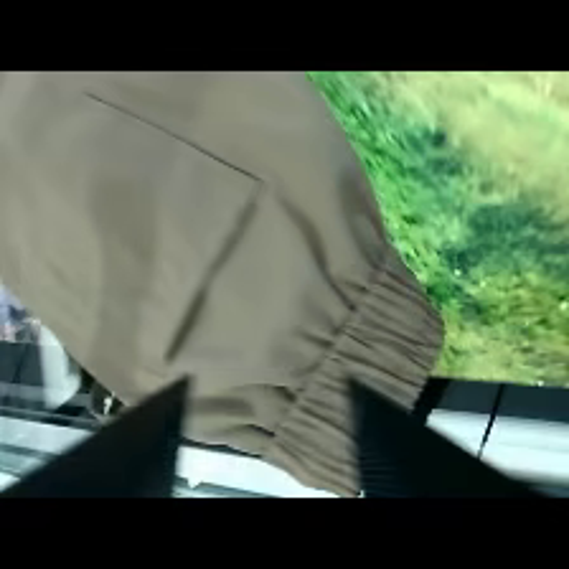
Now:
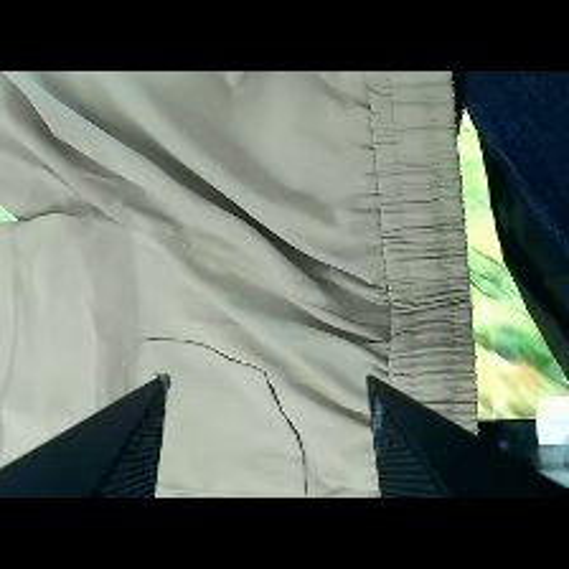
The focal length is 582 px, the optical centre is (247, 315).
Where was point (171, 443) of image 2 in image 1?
[216, 363]
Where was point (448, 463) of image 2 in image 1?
on the gripper
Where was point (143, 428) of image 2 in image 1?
on the gripper
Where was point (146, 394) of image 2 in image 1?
on the gripper
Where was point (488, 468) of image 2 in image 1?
on the gripper
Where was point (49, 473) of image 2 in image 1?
on the gripper
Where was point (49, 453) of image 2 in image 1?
on the gripper
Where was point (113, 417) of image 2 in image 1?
on the gripper
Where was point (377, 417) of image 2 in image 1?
on the gripper
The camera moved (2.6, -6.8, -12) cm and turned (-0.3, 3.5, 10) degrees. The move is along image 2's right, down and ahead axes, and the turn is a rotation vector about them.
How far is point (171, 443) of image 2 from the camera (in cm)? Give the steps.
Match in image 1: (216, 363)
Lens distortion: small
Corrected for the turn = (216, 363) rotated by (0.3, -3.5, -10) degrees = (189, 368)
Parallax in y = 368 - 443 = -75 px
Pixels from centre = 368 - 315 = 53 px
Depth = (focal length * move down - pixels from centre * move ahead) / parallax = (582 * (-6.8) - 53 * (-12)) / (-75) = (-3957.6 - (-636)) / (-75) = -3321.6 / (-75) = 44.3 cm
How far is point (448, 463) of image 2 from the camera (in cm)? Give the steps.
Match in image 1: it moves with the camera, so can't triangulate
Estimated depth: about 11.2 cm
